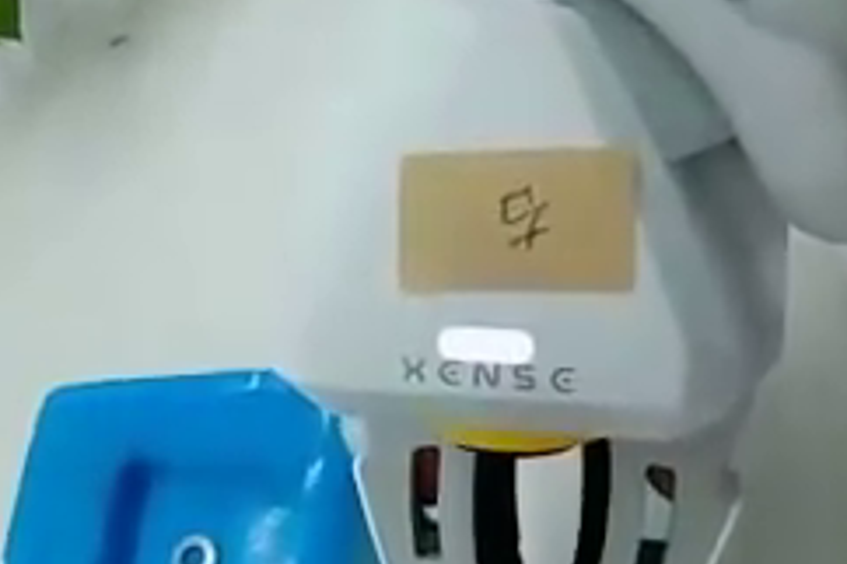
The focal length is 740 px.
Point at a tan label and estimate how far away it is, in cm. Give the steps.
Location: (488, 218)
Endpoints: (400, 220), (635, 220)
Size in pixels = 635 - 400 = 235 px
Real size ≈ 2.5 cm
Distance from the camera = focal length · real size / size in pixels = 740 · 2.5 / 235 = 7.9 cm
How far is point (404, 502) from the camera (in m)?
0.16
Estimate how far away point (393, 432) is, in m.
0.16
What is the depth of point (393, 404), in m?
0.09
